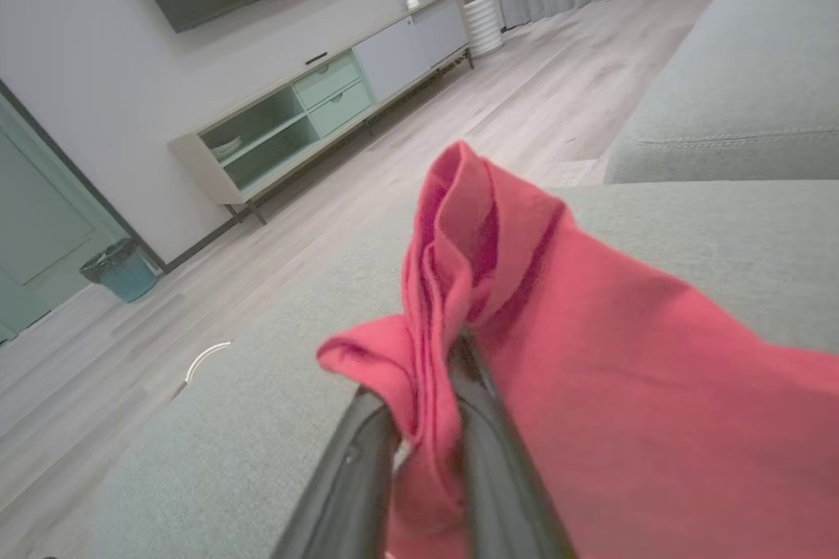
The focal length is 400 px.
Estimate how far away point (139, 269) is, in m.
1.899
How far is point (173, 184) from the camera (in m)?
1.962
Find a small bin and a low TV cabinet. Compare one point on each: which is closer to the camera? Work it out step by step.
Small bin: pixel (118, 267), depth: about 183.0 cm
Low TV cabinet: pixel (325, 100), depth: about 210.1 cm
Depths: 183.0 < 210.1
Closer to the camera: small bin
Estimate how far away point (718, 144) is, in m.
0.391
